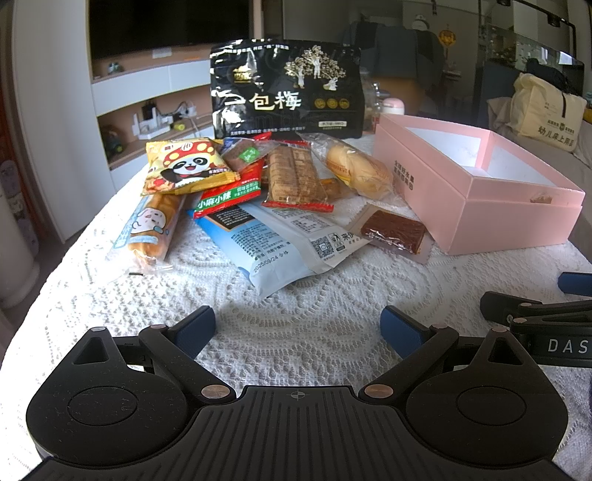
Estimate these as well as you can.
how far away is the yellow panda packet at x=187, y=166 from the camera in this shot
Report lengths in centimeters. Just the number.
21.9
In terms of distance to the camera, which is greater: the white-blue bag at x=281, y=240 or the flat brown spicy strip pack at x=394, y=233?
flat brown spicy strip pack
Compared with the long bread roll packet at x=151, y=225, is the biscuit pack at x=294, y=177 closer to the camera?
No.
Given 80 centimeters, is the large black plum bag at x=285, y=88 nearer the camera than that?
Yes.
What is the Euclidean distance between the large black plum bag at x=285, y=88 and the bun at x=357, y=172? Report lengths in centimeters. Just the number.
22.2
Tell me if the bun at x=357, y=172 is nearer to the camera than 10 centimeters.
No.
From the white-blue bag at x=281, y=240, how far is the flat brown spicy strip pack at x=394, y=233? Report lengths in centimeters. Just the number.
9.7
